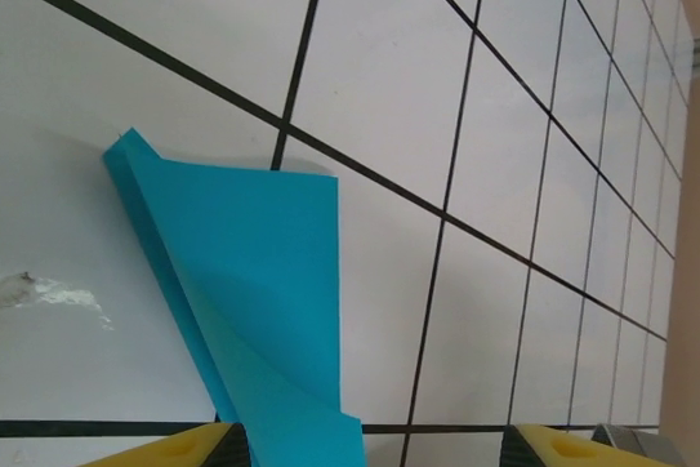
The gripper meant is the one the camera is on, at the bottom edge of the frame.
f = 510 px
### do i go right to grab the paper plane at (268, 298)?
Nope

